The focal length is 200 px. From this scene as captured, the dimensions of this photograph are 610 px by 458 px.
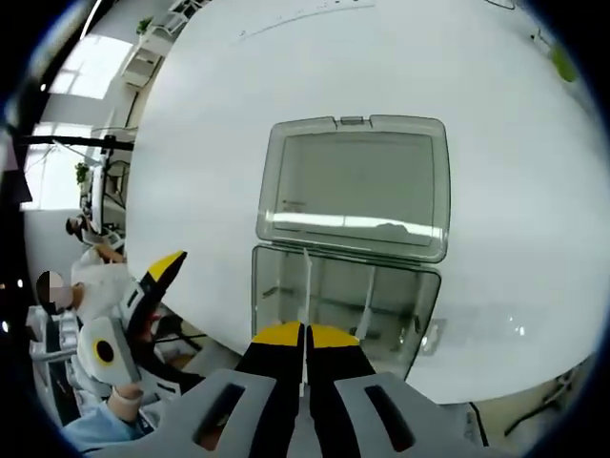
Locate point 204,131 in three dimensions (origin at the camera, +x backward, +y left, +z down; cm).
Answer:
(-27.1, 16.6, -16.8)

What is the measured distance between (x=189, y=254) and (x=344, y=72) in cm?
34.8

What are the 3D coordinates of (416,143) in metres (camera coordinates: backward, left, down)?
(-0.134, -0.090, -0.073)

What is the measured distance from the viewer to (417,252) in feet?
0.43

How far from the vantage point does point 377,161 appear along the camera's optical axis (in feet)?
0.49

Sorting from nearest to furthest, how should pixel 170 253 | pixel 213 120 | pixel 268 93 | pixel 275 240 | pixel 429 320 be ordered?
pixel 429 320 < pixel 275 240 < pixel 268 93 < pixel 213 120 < pixel 170 253

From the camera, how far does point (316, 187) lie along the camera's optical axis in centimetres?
17.2

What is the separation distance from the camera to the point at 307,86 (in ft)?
0.64

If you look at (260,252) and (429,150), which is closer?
(429,150)

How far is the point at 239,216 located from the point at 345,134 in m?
0.16

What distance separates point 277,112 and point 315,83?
58 millimetres

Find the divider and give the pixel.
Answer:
(307,287)

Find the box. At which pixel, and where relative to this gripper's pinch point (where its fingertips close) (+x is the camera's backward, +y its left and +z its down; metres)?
[419,287], offset (-0.037, -0.102, -0.012)

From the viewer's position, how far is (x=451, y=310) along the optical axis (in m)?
0.15

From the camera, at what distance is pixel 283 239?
17.6 centimetres

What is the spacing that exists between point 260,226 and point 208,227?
0.435 feet

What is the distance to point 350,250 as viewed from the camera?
6.05 inches

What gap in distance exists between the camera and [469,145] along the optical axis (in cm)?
13.1

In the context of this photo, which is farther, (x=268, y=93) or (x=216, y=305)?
(x=216, y=305)
